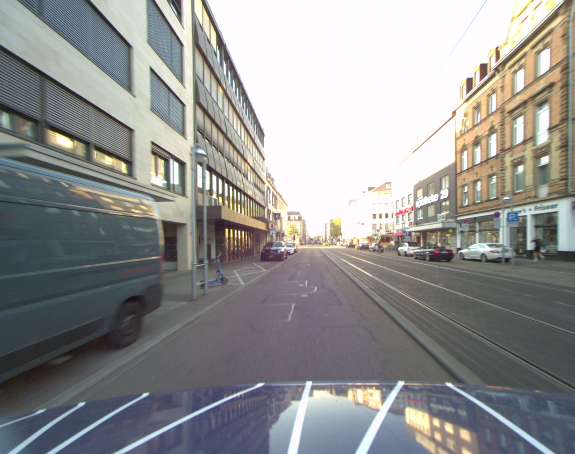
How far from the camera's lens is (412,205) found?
43.6 metres

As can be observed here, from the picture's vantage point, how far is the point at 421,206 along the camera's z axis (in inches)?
1568

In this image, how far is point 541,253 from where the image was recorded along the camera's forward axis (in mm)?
16689

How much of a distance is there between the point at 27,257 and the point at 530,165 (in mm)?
26547

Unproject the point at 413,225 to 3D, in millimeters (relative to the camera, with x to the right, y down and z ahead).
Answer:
(20055, -122, 41190)

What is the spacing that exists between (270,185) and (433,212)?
24225 mm

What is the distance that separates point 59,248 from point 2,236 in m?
0.56

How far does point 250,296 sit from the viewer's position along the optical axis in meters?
8.77

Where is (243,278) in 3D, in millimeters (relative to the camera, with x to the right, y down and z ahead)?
(-2051, 2540, 13399)

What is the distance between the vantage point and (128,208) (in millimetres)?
4533

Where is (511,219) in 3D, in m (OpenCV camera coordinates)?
(14.19, -0.44, 16.00)

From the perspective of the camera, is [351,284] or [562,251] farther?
[562,251]

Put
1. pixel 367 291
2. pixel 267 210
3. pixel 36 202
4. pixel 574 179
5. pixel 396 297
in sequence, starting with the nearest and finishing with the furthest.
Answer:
1. pixel 36 202
2. pixel 396 297
3. pixel 367 291
4. pixel 574 179
5. pixel 267 210

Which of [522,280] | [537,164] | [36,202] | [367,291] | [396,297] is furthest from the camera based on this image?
[537,164]

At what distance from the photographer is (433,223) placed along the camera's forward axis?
31847 millimetres

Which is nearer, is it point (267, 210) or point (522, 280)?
point (522, 280)

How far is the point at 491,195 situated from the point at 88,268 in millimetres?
29690

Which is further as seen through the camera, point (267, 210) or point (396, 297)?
point (267, 210)

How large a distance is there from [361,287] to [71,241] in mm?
7726

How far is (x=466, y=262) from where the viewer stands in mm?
19459

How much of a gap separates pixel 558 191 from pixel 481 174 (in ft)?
29.8

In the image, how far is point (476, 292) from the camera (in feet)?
24.4

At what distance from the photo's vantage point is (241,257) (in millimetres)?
26517
